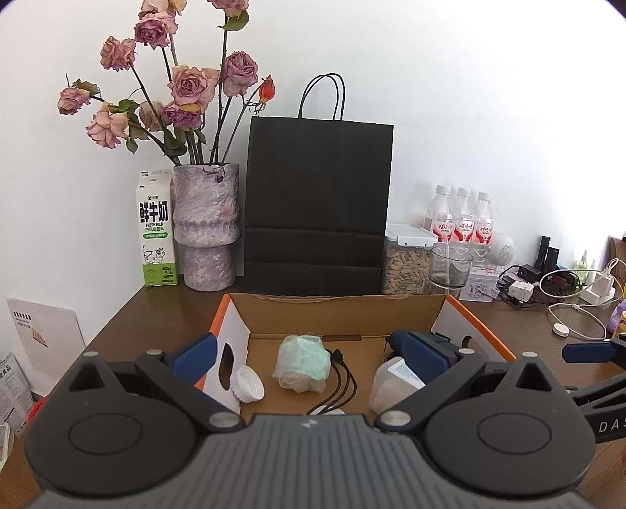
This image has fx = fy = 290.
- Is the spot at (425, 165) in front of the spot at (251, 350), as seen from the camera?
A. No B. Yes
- A. No
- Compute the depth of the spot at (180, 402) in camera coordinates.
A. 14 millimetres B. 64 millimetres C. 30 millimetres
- B. 64 millimetres
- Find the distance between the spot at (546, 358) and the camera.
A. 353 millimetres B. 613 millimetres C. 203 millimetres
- A. 353 millimetres
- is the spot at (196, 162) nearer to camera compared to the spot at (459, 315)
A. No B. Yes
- A. No
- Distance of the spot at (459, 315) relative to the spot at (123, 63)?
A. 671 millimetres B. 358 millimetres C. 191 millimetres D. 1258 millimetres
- A. 671 millimetres
